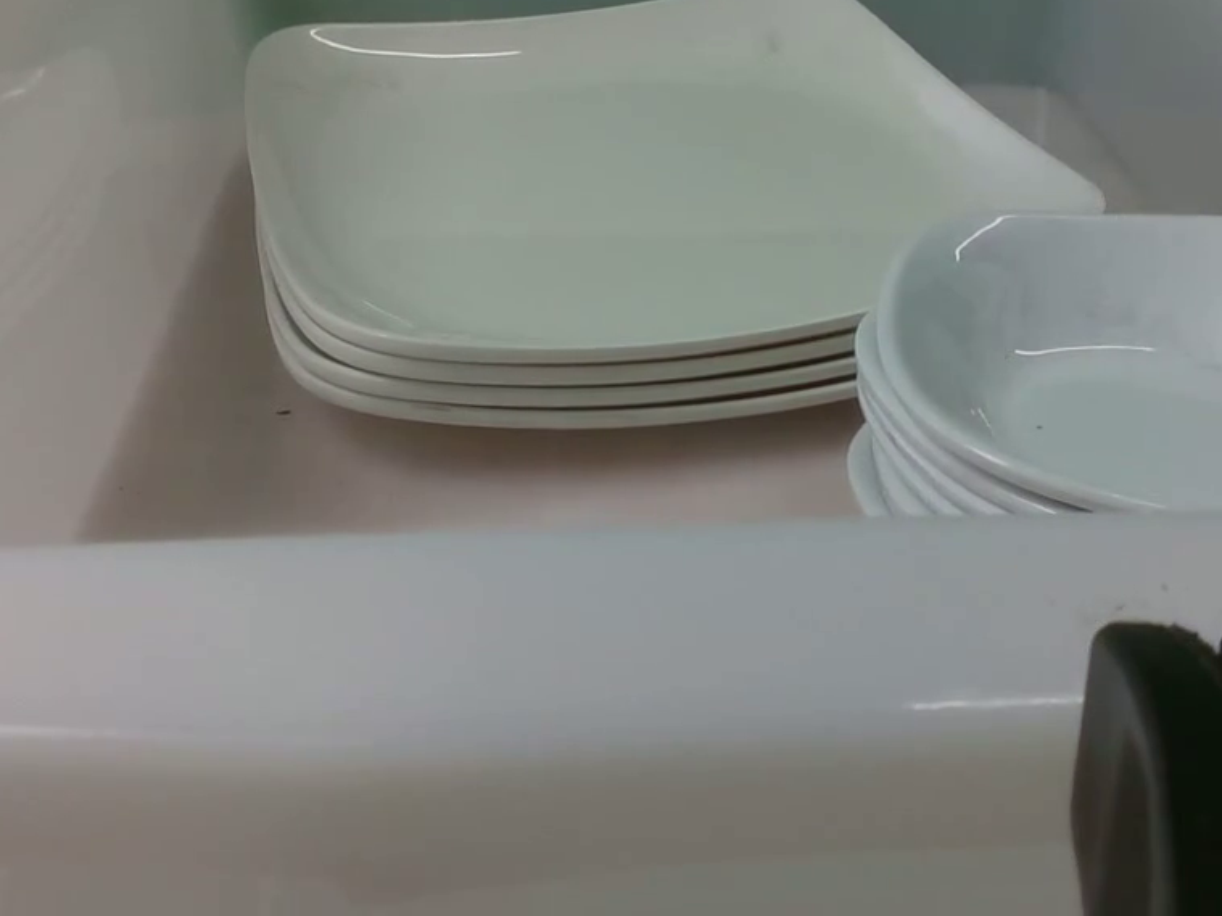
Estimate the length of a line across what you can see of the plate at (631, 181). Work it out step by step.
Actual size ≈ 23.4 cm
Edge pixels: (263, 213), (1024, 140)
Size in the image = √((1024 - 263)² + (213 - 140)²) = 764 px
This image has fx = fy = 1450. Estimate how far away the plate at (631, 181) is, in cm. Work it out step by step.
Depth = focal length · actual size / size in the image = 1450 · 23.4 / 764 = 44.4 cm
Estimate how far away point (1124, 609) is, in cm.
13.1
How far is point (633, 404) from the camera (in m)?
0.372
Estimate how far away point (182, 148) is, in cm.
48.4
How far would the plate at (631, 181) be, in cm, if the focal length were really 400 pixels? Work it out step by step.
Depth = focal length · actual size / size in the image = 400 · 23.4 / 764 = 12.3 cm
